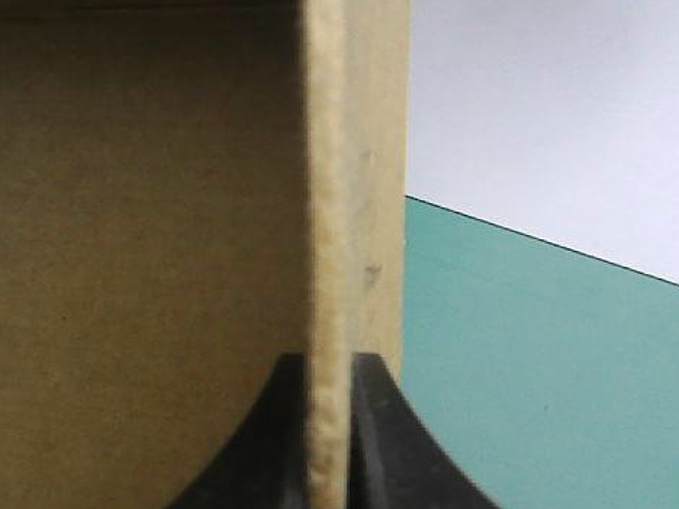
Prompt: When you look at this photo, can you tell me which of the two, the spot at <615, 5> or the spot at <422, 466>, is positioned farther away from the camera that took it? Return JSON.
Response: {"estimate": "spot at <615, 5>"}

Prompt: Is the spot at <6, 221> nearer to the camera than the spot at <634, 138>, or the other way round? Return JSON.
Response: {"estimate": "spot at <6, 221>"}

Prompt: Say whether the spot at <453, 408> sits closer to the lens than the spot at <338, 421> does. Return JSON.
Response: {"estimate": false}

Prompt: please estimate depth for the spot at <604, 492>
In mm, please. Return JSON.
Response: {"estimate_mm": 488}

